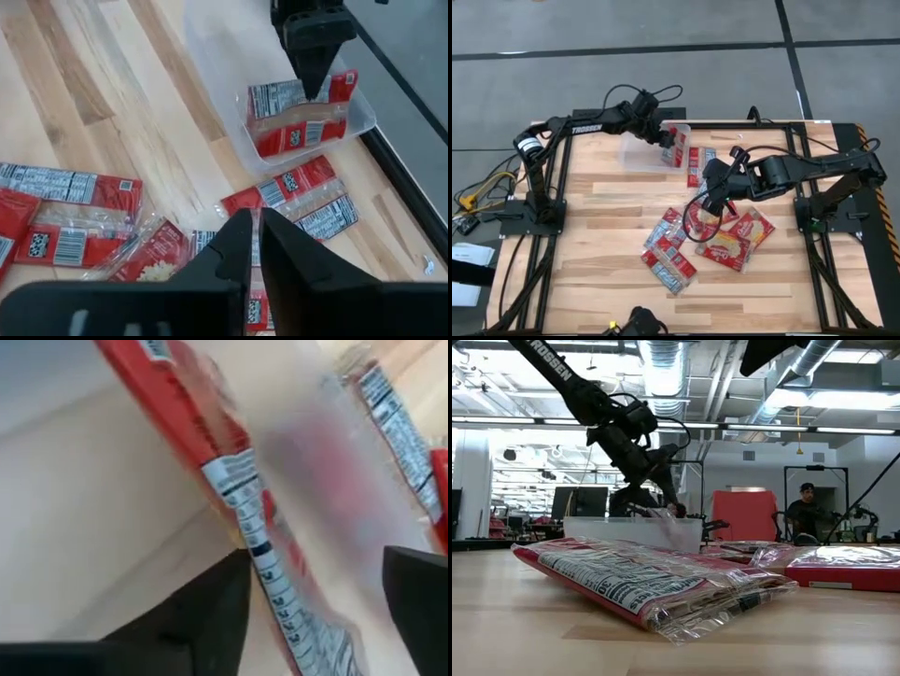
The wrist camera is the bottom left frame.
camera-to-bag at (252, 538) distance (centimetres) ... 9.5
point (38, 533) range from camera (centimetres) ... 17.8
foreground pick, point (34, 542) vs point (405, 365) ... point (34, 542)
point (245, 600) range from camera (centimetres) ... 9.7
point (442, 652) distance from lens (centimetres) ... 6.9
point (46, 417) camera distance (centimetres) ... 18.3
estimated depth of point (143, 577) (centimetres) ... 18.8
